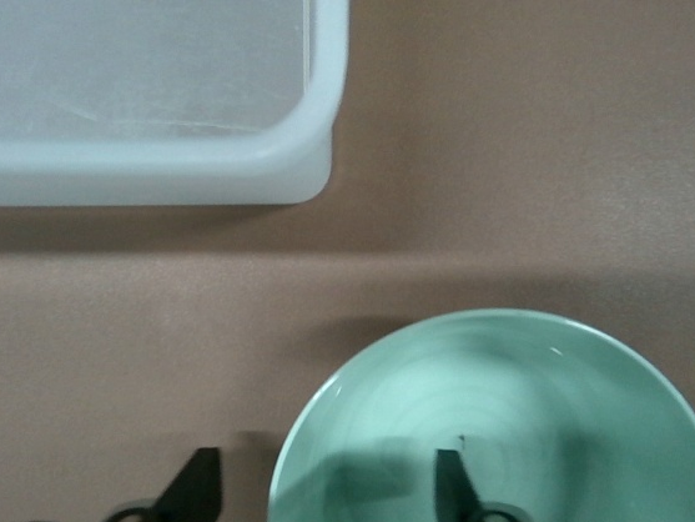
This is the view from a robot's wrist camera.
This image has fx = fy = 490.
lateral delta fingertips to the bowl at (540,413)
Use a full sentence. The lateral offset of the bowl at (540,413) from the gripper fingertips is 0.074m right.
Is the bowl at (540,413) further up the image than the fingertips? Yes.
